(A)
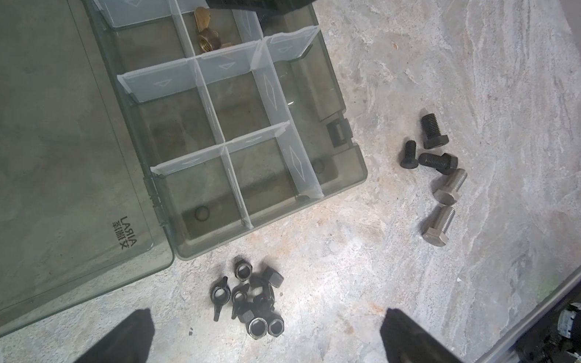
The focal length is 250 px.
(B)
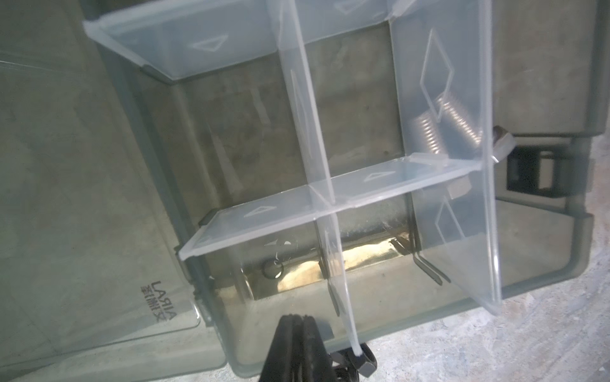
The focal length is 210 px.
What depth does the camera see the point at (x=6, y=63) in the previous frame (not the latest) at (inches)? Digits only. 7.8
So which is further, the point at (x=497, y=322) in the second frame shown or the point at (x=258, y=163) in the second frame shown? point at (x=497, y=322) in the second frame shown
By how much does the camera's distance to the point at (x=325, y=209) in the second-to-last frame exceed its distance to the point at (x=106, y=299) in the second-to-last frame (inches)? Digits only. 3.1
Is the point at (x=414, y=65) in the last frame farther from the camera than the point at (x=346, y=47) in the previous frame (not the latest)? no
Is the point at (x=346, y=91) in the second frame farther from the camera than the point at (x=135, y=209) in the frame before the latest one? no
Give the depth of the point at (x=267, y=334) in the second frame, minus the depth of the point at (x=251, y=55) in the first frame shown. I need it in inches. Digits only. -4.0
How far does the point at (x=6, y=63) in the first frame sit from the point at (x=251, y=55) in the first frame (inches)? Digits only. 8.8
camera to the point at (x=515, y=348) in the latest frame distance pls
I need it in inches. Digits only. 7.6
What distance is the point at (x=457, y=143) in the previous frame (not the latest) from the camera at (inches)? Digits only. 14.7
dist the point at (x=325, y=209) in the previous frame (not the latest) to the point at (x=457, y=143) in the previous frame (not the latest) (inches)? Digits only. 8.9
